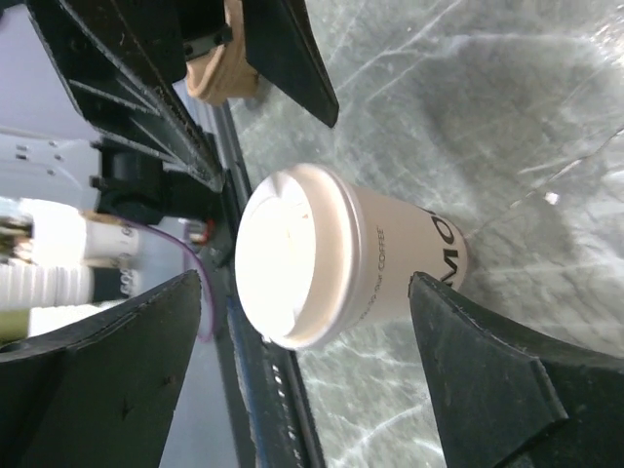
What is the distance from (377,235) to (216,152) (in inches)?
16.65

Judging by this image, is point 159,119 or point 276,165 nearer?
point 159,119

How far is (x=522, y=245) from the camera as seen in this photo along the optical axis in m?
0.21

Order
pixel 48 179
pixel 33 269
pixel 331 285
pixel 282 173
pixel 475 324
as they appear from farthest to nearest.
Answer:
pixel 33 269
pixel 48 179
pixel 282 173
pixel 331 285
pixel 475 324

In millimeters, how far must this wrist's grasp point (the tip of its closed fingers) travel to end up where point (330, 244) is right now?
17

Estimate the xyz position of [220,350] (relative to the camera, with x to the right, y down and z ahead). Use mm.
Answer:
(-123, 148, 478)

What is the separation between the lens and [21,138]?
0.38 metres

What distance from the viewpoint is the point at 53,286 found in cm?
72.1

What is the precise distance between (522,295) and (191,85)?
405mm

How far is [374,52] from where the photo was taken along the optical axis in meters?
0.31

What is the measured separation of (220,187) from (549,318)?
0.573 ft

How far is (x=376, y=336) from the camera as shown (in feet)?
0.94

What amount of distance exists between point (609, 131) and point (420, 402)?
7.43 inches

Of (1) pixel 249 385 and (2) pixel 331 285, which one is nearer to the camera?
(2) pixel 331 285

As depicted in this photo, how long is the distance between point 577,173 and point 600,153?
0.01 metres

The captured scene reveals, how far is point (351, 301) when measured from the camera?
15.7cm

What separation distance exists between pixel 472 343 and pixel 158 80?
143 mm

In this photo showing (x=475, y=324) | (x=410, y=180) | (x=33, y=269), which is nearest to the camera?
(x=475, y=324)

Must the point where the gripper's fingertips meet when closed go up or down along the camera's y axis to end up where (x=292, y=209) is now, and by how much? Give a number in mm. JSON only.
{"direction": "up", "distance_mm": 28}

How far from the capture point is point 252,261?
0.20 meters

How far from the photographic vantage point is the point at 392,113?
0.29 meters

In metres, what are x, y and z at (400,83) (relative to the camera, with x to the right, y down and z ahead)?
(0.060, -0.110, 0.284)

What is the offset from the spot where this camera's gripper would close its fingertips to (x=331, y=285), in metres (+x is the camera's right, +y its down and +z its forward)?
(0.010, 0.003, 0.005)

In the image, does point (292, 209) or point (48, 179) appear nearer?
point (292, 209)

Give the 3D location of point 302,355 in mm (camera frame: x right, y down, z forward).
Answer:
(-15, 114, 354)

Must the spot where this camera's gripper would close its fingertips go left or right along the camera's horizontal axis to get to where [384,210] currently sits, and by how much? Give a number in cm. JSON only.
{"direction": "right", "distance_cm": 3.6}

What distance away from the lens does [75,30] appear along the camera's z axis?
15.5 cm
